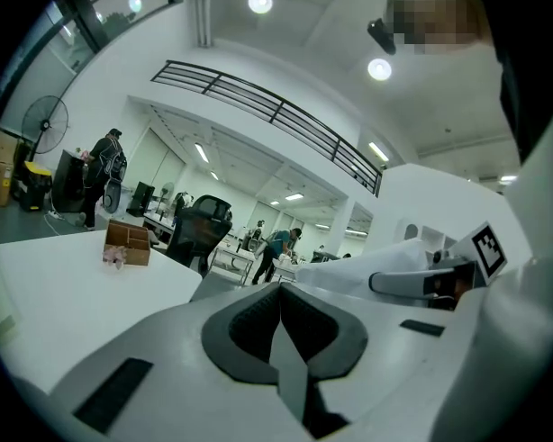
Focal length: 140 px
The actual distance between the surface at <219, 138> and the surface at <260, 190> is close to 2.74 m.
Seen from the camera, the surface at <219, 138> lies at a depth of 2.85 m.
Given the surface at <250, 280> and the surface at <260, 190>, the farther one from the lens is the surface at <260, 190>.
